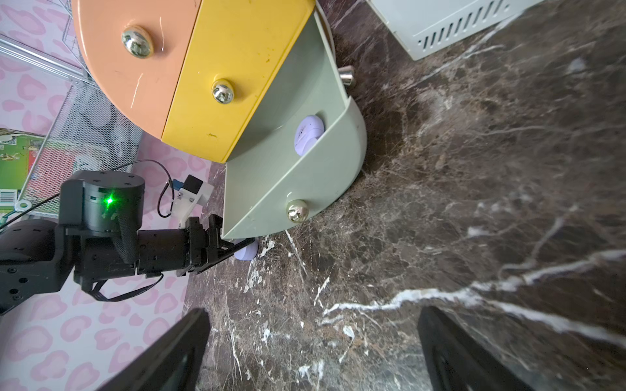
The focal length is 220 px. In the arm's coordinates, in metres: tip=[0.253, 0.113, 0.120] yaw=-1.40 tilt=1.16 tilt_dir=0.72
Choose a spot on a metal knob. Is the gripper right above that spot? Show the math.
Metal knob: at (135, 37)
Going straight down, the gripper lands at: (429, 316)
Offset right in the image ≈ -0.098 m
Offset up in the image ≈ 0.192 m
Image right, in the arm's axes = (cos(yaw), sin(yaw)) = (cos(-1.40), sin(-1.40)) = (0.170, -0.985)
Image up, in the arm's axes = (-sin(yaw), cos(yaw)) = (0.985, 0.170)
Move = offset right · image right + offset up · image up = -0.098 · (0.170, -0.985) + 0.192 · (0.985, 0.170) = (0.172, 0.129) m
Target = tip + move = (0.253, 0.113) + (0.172, 0.129) = (0.425, 0.242) m
Length of the move = √(0.172² + 0.129²) = 0.215 m
Lined up (within 0.02 m)? 0.215 ≥ 0.02, so no
